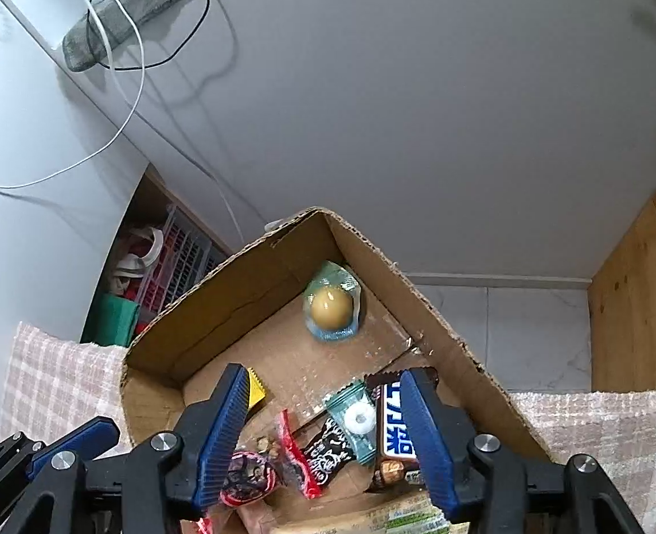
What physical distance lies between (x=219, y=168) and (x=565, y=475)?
0.671m

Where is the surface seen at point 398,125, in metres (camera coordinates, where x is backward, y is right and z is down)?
(-0.476, 0.101, -0.205)

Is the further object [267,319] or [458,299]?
[458,299]

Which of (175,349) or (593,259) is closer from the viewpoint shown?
(175,349)

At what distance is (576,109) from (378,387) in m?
0.455

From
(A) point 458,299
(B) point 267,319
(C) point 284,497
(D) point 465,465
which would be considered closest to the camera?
(D) point 465,465

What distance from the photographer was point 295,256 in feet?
0.706

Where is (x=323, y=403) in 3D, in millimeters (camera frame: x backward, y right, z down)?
(-197, -2, 80)

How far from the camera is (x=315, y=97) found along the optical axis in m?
0.455

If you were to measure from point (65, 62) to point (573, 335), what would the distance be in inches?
48.01

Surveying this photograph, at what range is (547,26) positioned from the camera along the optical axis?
27.3 centimetres

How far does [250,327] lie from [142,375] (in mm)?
83

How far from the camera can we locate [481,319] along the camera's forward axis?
84.8 cm

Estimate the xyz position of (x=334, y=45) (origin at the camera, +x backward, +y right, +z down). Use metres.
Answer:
(-0.372, 0.008, -0.272)

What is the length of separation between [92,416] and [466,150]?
57.9 cm

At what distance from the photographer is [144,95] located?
1.539 ft

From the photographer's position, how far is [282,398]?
0.206m

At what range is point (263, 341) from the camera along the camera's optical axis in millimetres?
231

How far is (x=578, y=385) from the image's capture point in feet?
2.267

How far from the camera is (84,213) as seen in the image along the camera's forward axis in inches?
19.23

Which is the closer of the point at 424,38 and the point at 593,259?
the point at 424,38

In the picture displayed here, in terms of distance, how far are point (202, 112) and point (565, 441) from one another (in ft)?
1.958

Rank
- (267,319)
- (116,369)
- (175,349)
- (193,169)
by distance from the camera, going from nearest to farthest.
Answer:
1. (175,349)
2. (267,319)
3. (116,369)
4. (193,169)
